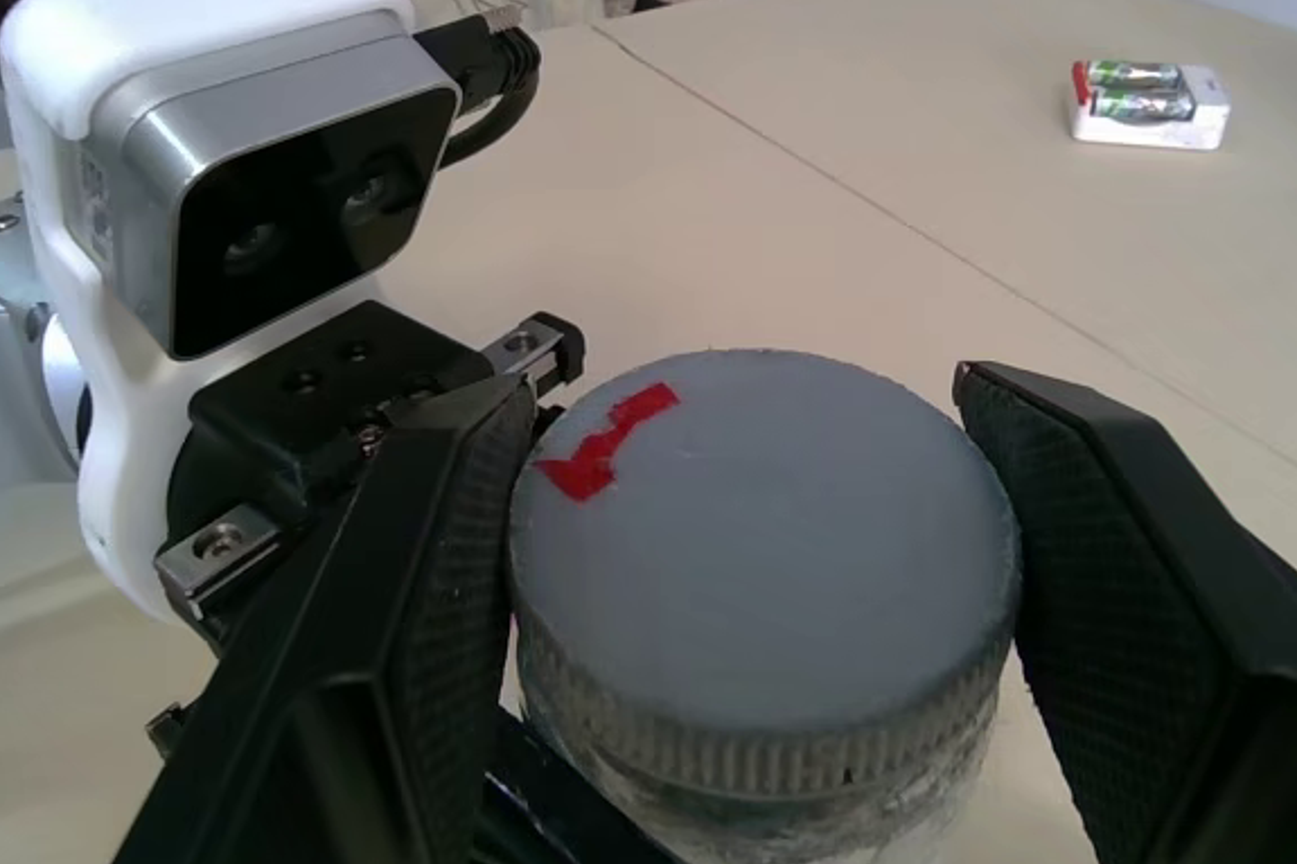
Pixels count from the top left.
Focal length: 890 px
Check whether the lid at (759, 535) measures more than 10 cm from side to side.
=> Nope.
